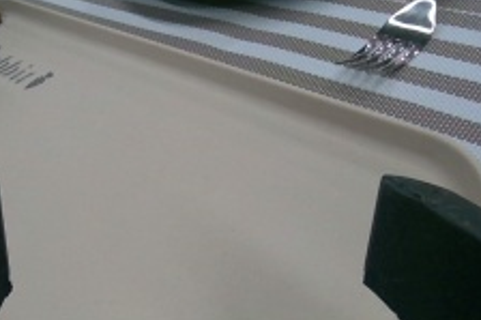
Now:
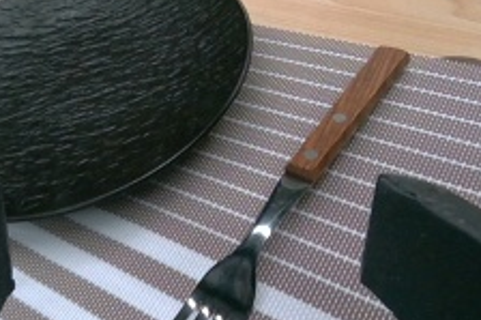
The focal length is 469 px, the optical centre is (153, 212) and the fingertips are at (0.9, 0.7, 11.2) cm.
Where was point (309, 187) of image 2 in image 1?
out of view
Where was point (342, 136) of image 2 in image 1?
out of view
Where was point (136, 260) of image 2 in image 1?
[325, 21]
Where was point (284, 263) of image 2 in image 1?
[457, 11]
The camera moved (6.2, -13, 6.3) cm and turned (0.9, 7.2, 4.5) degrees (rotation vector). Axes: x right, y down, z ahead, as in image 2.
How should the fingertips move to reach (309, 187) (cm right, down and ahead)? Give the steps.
In image 1: out of view, so can't triangulate
Depth by eye ~ 20.5 cm
Right of the camera = (x - centre x) * depth / focal length = (309 - 153) * 20.5 / 469 = 6.8 cm
Down from the camera = (y - centre y) * depth / focal length = (187 - 212) * 20.5 / 469 = -1.1 cm
From the fingertips = (right, down, depth) - fingertips = (6.8, -1.1, 20.5) - (0.9, 0.7, 11.2) = (5.9, -1.8, 9.3) cm
If I closed now, would that point be between the fingertips? no
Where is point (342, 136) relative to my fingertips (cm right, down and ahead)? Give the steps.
In image 1: out of view, so can't triangulate
Depth by eye ~ 20.1 cm
Right of the camera = (x - centre x) * depth / focal length = (342 - 153) * 20.1 / 469 = 8.1 cm
Down from the camera = (y - centre y) * depth / focal length = (136 - 212) * 20.1 / 469 = -3.3 cm
From the fingertips = (right, down, depth) - fingertips = (8.1, -3.3, 20.1) - (0.9, 0.7, 11.2) = (7.2, -4.0, 8.9) cm
If I closed now, would that point be between the fingertips? no
